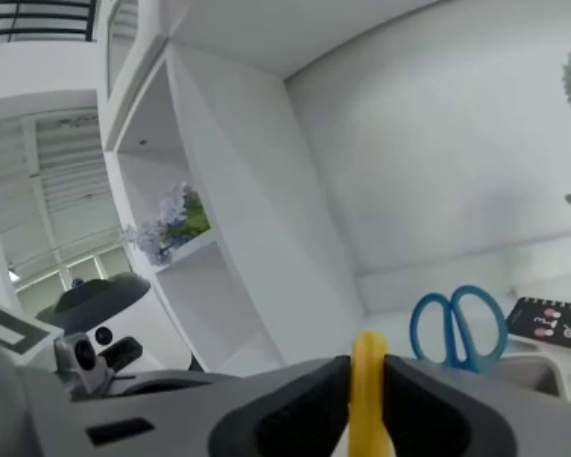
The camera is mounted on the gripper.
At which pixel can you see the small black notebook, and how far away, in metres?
[548, 322], 0.13 meters
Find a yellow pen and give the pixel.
[368, 442]
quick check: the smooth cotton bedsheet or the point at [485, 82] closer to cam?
The camera can't see the smooth cotton bedsheet from here.
